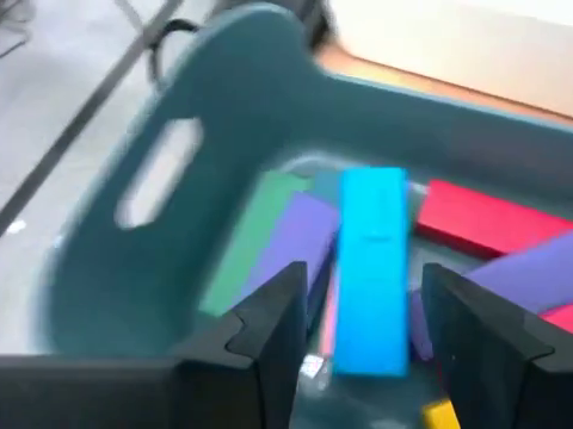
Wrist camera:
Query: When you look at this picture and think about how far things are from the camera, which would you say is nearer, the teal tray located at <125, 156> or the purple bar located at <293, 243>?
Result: The closer one is the teal tray.
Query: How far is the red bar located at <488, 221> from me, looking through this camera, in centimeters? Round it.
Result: Its depth is about 16 centimeters.
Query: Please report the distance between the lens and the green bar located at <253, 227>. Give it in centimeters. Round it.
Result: Approximately 18 centimeters.
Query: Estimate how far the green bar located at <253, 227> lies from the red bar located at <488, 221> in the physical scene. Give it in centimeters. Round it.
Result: Somewhere around 10 centimeters.
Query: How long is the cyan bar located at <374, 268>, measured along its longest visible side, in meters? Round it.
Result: Somewhere around 0.07 meters.
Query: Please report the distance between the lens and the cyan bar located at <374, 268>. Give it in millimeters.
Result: Its depth is about 132 millimeters.
